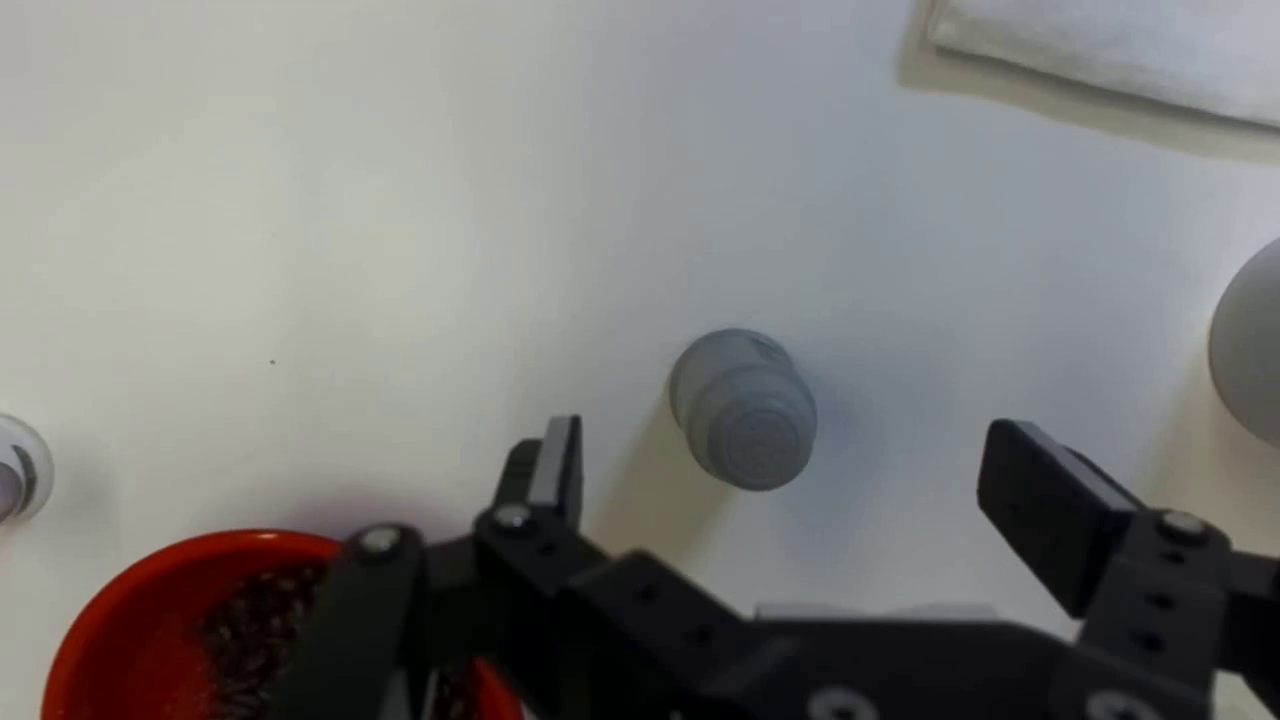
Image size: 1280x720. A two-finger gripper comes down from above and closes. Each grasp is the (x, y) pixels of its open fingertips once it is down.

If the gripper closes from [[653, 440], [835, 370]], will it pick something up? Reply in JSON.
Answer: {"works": true}

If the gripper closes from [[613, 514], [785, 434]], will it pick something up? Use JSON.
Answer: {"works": false, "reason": "finger_hits_object"}

